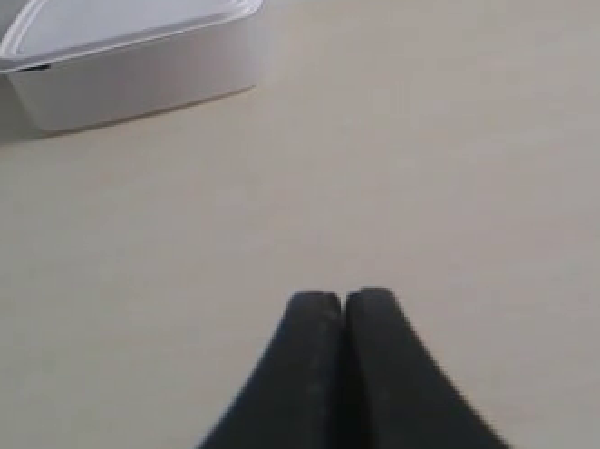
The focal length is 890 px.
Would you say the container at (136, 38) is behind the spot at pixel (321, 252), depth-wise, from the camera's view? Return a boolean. true
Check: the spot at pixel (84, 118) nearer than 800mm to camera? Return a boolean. true
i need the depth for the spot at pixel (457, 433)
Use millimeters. 84mm
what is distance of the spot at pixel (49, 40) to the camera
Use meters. 0.600m
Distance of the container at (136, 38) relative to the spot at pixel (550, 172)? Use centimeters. 27.9cm
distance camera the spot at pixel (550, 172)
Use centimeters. 45.1cm
